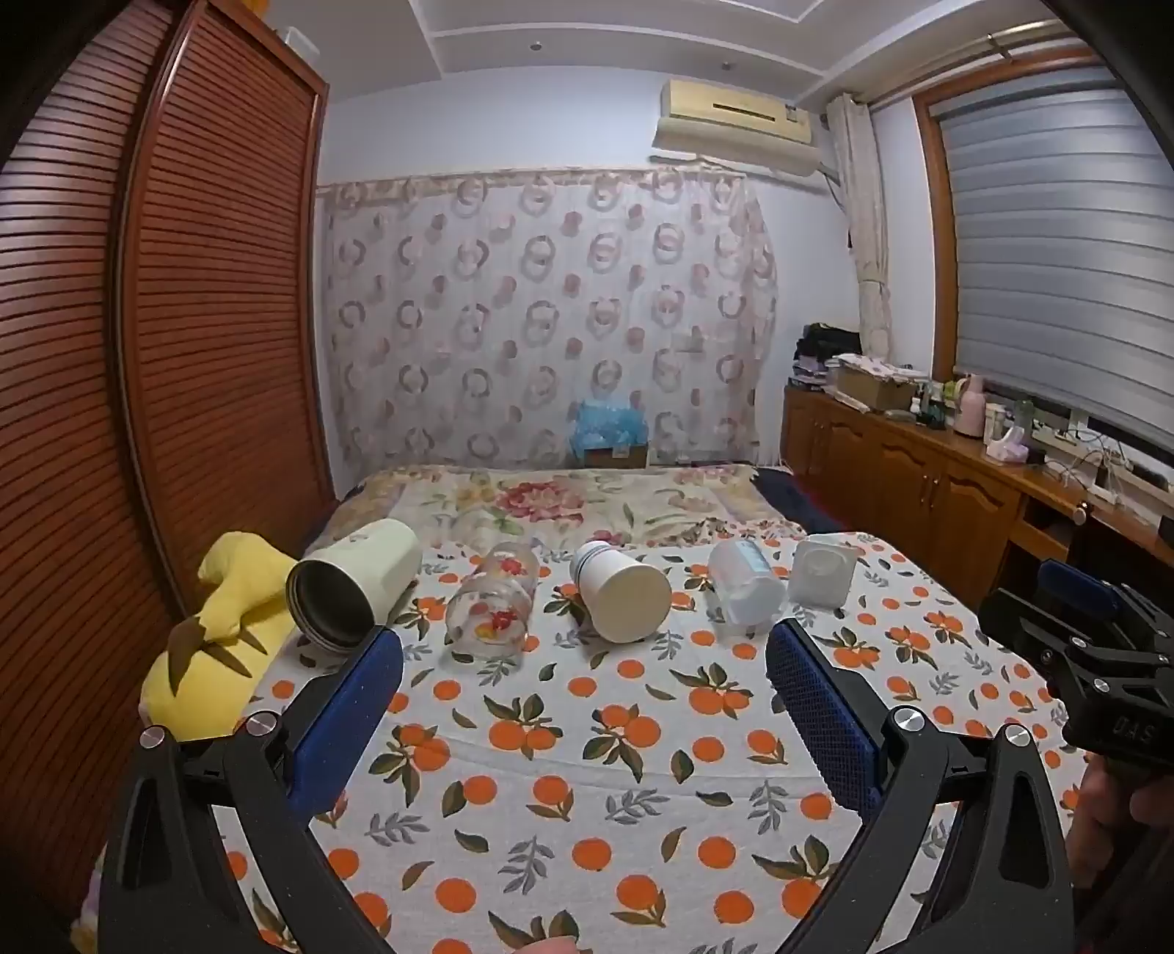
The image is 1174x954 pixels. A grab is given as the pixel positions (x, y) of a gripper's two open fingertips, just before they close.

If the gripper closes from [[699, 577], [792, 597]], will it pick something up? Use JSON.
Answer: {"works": true}

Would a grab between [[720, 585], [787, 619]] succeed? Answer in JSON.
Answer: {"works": false, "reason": "finger_hits_object"}

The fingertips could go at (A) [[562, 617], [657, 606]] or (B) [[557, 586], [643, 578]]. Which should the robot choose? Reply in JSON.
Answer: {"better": "B", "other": "slips"}

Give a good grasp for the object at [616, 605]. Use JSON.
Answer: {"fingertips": [[576, 606], [684, 592]]}

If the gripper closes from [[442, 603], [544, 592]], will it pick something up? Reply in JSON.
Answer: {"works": true}

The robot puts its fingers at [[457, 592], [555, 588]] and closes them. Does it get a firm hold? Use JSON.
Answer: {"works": true}

